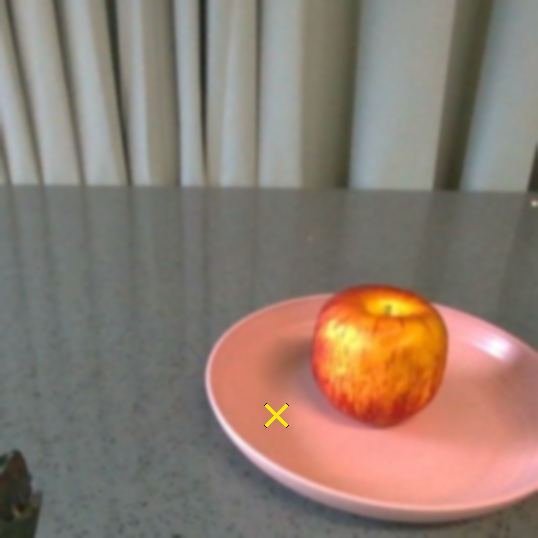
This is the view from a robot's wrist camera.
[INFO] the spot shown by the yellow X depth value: 346 millimetres.
